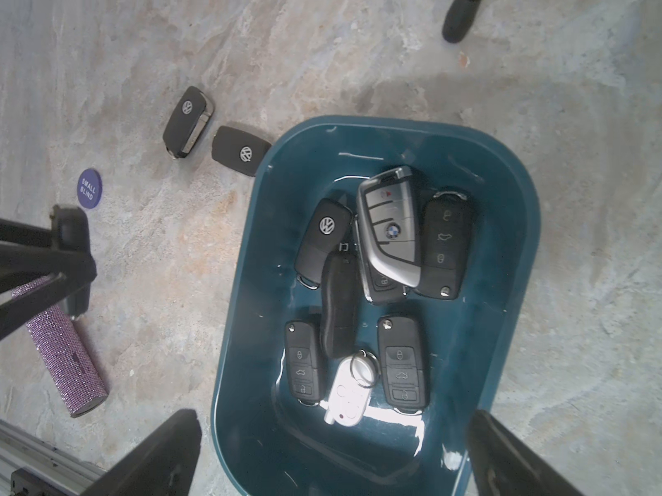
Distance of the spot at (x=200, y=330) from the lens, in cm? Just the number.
29.7

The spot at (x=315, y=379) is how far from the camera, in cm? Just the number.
22.3

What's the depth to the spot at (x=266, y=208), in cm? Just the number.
20.1

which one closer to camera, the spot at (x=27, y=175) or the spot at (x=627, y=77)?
spot at (x=627, y=77)

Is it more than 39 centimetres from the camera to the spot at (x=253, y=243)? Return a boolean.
false

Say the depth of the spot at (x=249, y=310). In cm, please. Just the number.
20.9

